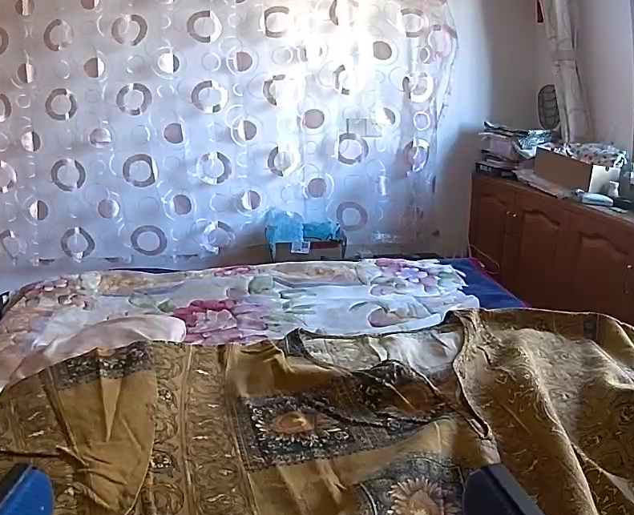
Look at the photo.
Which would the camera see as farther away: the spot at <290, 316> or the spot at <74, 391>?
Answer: The spot at <290, 316>
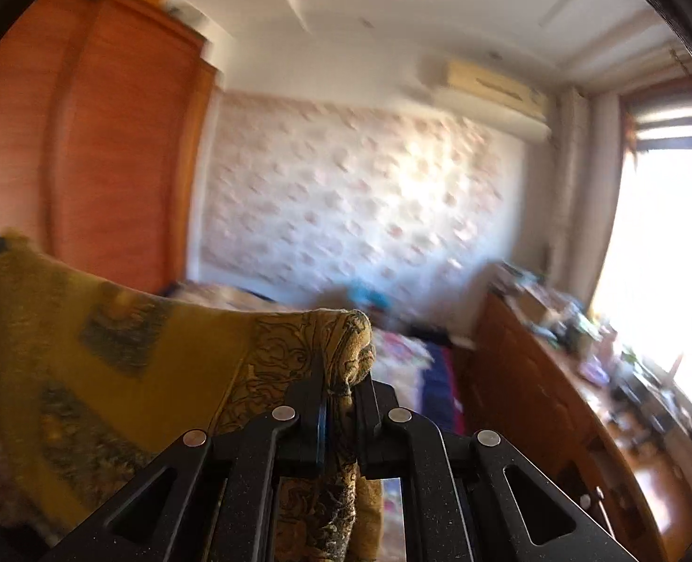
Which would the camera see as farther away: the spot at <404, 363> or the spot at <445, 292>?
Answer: The spot at <445, 292>
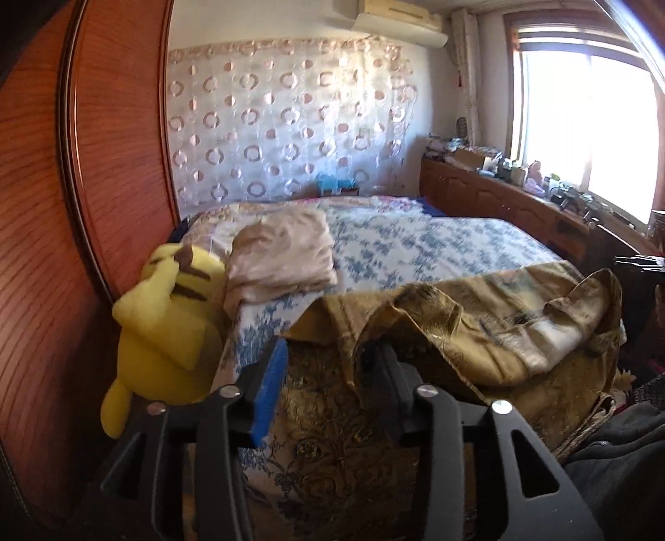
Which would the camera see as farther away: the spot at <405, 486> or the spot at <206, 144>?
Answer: The spot at <206, 144>
